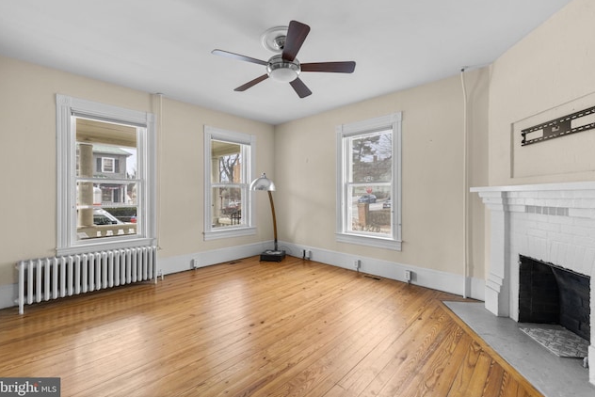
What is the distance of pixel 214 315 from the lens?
2.69 meters

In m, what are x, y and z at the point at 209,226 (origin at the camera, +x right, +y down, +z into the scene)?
(-1.54, 0.48, 4.53)

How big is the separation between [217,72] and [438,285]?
3.84 meters

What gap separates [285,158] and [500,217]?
3670 mm

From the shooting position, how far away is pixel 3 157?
2774mm

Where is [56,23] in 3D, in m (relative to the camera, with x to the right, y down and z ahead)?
(-2.08, -1.50, 2.22)

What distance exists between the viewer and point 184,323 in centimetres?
253

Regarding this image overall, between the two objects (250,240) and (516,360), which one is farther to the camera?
(250,240)

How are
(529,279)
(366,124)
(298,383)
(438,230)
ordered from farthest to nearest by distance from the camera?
(366,124)
(438,230)
(529,279)
(298,383)

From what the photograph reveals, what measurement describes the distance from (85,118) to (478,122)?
4.88 meters

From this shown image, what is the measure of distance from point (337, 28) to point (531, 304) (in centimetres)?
313

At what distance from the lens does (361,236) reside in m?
4.16

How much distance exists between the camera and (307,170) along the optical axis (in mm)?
4949

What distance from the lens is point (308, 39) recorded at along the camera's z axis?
244 cm

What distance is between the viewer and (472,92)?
309cm

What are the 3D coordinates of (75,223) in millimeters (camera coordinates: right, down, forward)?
(-2820, 317, 3287)

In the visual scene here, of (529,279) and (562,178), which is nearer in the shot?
(562,178)

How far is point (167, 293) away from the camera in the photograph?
10.9 ft

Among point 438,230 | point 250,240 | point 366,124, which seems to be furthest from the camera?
point 250,240

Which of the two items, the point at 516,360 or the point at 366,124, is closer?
the point at 516,360

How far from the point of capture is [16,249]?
2.86 m

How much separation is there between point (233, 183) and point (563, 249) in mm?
4430

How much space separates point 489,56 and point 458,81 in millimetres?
420
